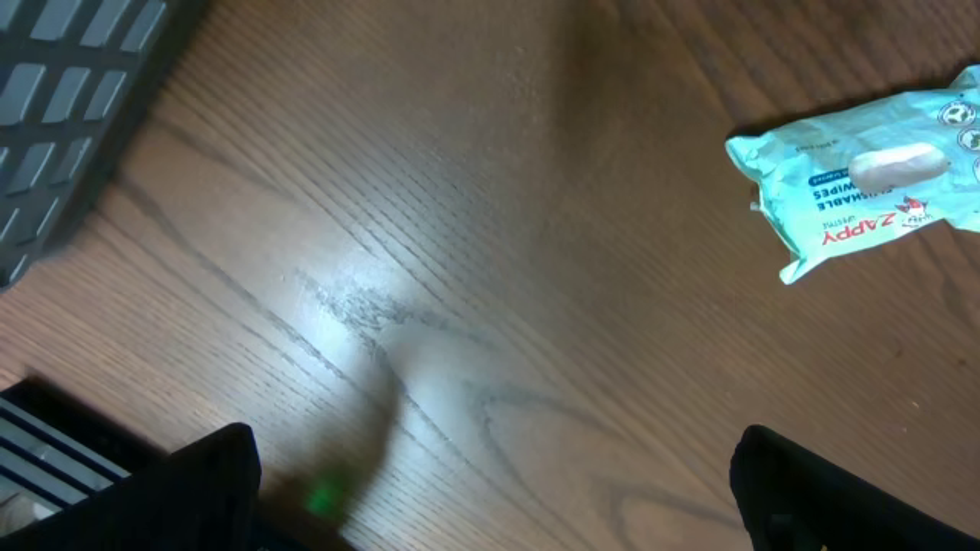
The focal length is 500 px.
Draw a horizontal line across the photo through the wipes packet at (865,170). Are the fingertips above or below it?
below

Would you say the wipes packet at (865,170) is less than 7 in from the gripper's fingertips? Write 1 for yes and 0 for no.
0

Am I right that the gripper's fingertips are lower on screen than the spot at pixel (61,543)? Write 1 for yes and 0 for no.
0

